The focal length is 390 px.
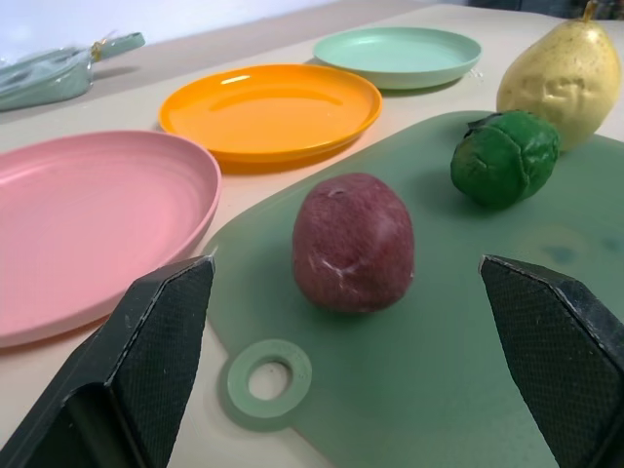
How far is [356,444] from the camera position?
0.444 ft

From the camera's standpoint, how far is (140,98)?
0.420m

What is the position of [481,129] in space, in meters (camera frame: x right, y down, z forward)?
(0.095, -0.060, 0.215)

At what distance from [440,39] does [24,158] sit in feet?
1.553

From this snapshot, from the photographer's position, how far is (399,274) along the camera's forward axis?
0.161 metres

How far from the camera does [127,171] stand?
0.936 feet

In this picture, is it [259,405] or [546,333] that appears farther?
[259,405]

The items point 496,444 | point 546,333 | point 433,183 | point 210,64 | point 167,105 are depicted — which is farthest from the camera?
point 210,64

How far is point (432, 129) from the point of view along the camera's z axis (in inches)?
12.86

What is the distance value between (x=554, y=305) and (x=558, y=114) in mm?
227

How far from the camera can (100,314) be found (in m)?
0.178

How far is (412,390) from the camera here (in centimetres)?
14.9

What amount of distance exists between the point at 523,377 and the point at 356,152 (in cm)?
23.8

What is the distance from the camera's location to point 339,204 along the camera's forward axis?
162 mm

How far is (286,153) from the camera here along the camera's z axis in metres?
0.275

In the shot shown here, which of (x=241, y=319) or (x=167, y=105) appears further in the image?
(x=167, y=105)

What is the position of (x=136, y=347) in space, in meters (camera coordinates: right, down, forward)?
(-0.029, 0.018, 0.063)

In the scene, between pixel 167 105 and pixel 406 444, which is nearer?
pixel 406 444

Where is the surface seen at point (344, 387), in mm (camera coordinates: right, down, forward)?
(13, 60, 152)

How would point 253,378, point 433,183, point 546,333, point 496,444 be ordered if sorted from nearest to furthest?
point 546,333 → point 496,444 → point 253,378 → point 433,183

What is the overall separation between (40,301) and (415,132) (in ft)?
0.938

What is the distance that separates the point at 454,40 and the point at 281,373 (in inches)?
18.85

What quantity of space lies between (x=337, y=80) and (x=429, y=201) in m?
0.208
